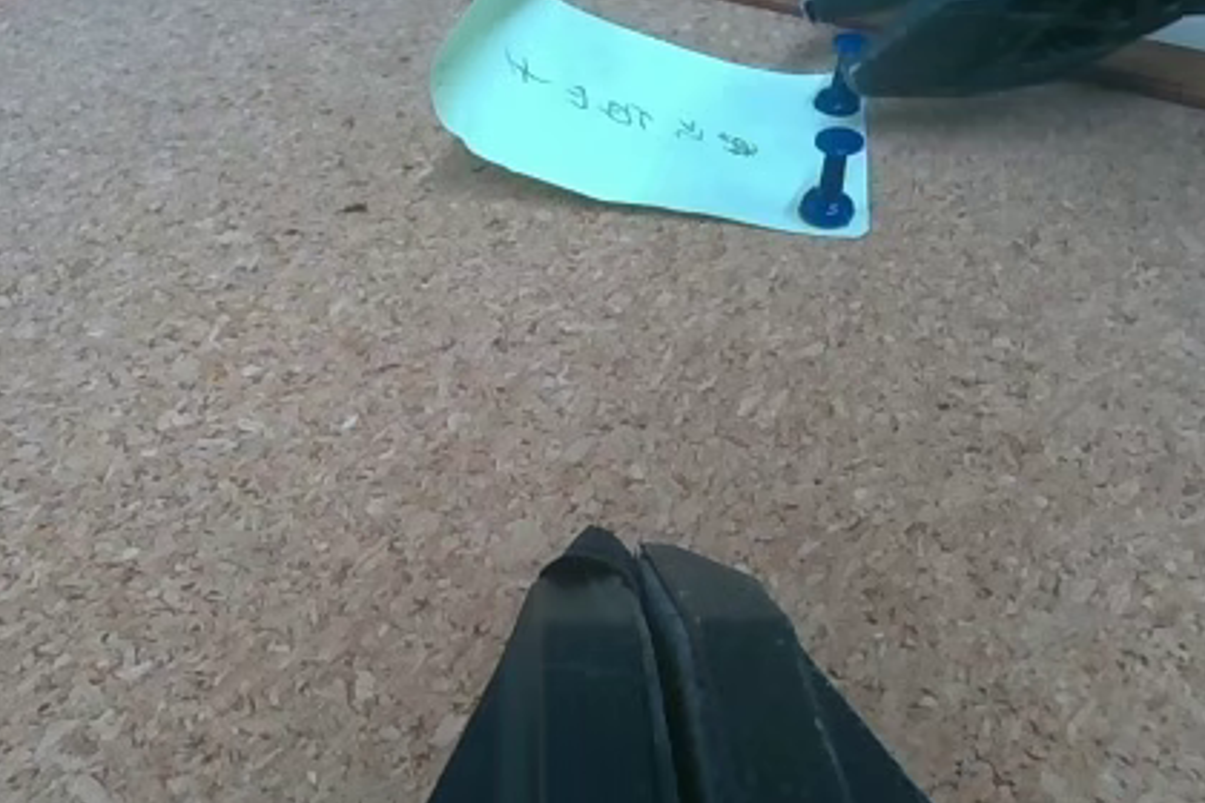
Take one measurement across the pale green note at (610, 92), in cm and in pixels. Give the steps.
True span ≈ 7.6 cm
Endpoints: (465, 15), (865, 229)
Apparent span = √((865 − 465)² + (229 − 15)²) = 454 px
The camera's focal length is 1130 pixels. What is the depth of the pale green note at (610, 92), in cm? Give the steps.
Distance = focal length × true span ÷ apparent span = 1130 × 7.6 ÷ 454 = 18.9 cm
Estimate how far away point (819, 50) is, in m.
0.224
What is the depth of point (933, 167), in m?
0.191
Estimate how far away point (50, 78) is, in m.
0.221
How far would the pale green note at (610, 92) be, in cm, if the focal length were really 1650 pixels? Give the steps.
Distance = focal length × true span ÷ apparent span = 1650 × 7.6 ÷ 454 = 27.6 cm
